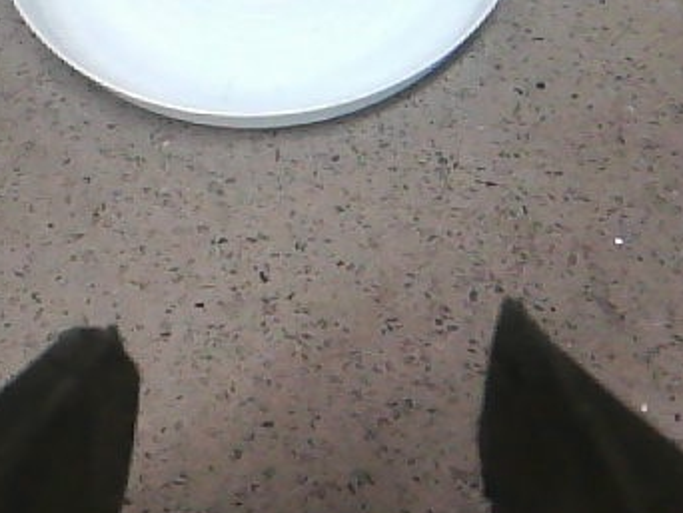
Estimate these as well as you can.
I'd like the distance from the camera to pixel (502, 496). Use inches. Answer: I'd say 4.6 in.
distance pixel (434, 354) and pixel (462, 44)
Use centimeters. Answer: I'd say 11.2 cm.
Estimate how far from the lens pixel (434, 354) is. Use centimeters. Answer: Somewhere near 28.1 cm.
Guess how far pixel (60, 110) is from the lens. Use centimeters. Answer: Around 32.1 cm.
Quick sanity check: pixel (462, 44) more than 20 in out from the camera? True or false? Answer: false
